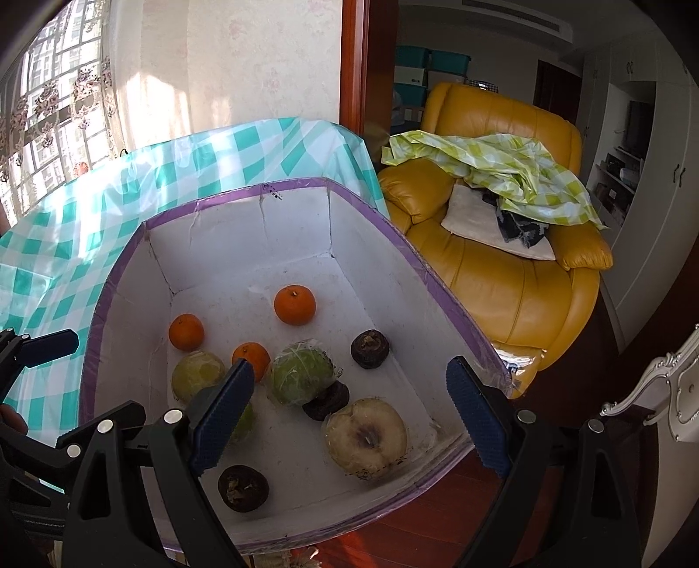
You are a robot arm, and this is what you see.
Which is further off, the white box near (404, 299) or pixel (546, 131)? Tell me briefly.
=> Pixel (546, 131) is further away.
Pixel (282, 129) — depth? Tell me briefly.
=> The depth is 533 millimetres.
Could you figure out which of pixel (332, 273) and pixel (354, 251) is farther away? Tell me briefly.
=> Pixel (332, 273) sits farther back.
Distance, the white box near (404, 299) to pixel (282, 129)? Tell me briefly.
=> The distance is about 533 millimetres.
